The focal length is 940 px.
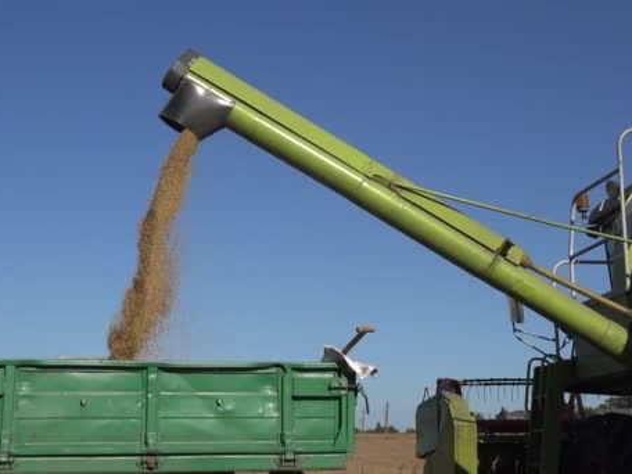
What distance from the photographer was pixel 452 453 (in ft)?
27.6

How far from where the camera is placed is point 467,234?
25.7ft

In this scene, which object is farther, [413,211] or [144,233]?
[144,233]

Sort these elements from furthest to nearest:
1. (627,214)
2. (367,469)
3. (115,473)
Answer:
(367,469) > (627,214) > (115,473)

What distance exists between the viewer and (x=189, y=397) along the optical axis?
7.60 metres

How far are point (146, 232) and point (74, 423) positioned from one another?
255 centimetres

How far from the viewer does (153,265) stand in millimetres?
9336

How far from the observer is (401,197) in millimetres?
7816

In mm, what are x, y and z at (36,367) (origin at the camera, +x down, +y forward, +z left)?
(1039, 7437, 2216)

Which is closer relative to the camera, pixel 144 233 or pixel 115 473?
pixel 115 473

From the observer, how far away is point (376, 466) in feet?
90.1

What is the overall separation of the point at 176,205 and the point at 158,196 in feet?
0.73

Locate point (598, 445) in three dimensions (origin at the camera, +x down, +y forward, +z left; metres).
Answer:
(1.75, 7.91, -2.36)

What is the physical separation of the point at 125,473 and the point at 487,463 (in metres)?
4.18

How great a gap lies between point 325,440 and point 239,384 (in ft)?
2.76

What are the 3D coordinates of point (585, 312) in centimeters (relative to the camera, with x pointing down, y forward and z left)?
(60, 756, -216)

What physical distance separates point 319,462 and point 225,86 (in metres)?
3.21

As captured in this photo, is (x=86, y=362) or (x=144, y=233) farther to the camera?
(x=144, y=233)

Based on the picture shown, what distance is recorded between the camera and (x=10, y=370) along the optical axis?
7356mm

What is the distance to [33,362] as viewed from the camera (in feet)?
24.3

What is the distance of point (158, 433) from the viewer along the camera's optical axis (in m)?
7.49

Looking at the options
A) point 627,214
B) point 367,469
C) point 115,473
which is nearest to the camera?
point 115,473

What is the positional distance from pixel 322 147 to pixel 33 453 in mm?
3369
